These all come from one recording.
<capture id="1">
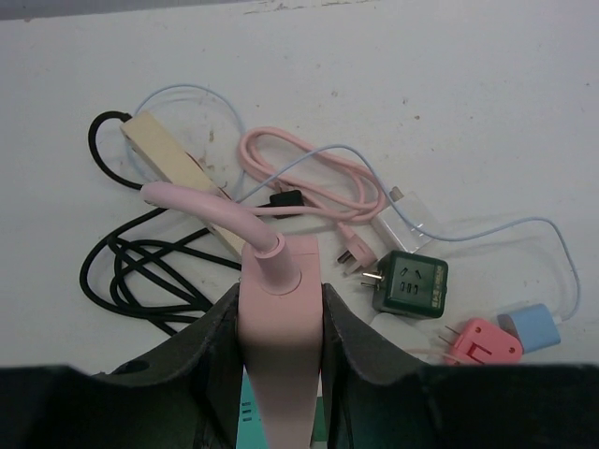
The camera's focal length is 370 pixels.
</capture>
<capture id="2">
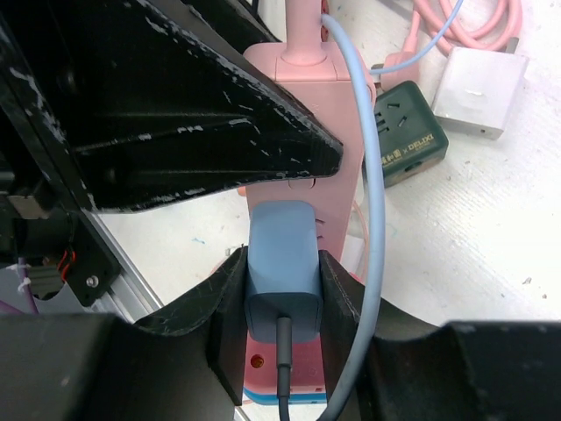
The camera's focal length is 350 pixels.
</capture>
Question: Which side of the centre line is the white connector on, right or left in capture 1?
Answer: right

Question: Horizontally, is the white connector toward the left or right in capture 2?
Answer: right

